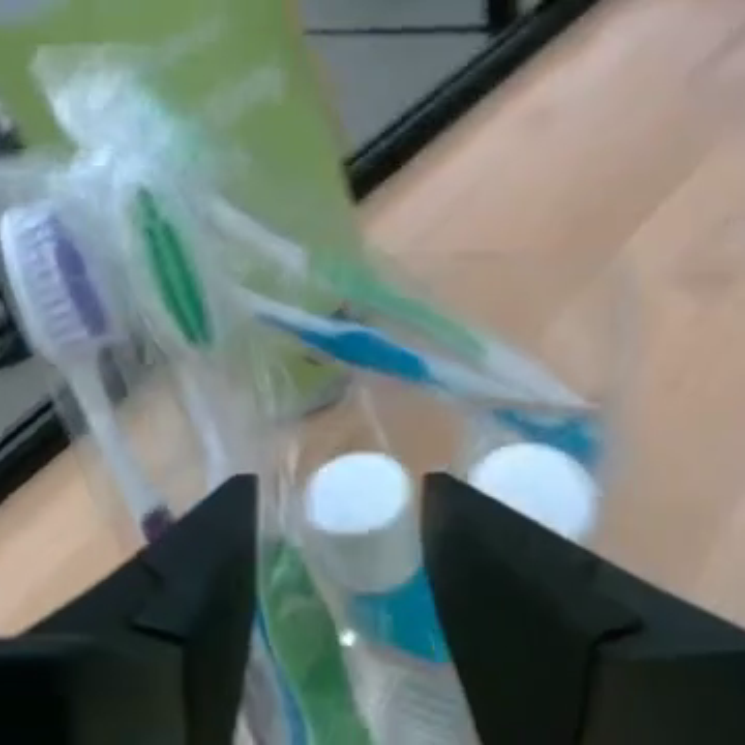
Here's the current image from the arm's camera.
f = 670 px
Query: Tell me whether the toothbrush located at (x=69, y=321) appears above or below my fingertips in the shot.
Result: Above
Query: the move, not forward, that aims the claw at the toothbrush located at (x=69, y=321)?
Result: Left: 4.9 centimeters, then up: 2.2 centimeters
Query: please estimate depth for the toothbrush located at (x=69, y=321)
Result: 12.6 centimeters
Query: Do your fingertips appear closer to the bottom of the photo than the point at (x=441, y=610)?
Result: No
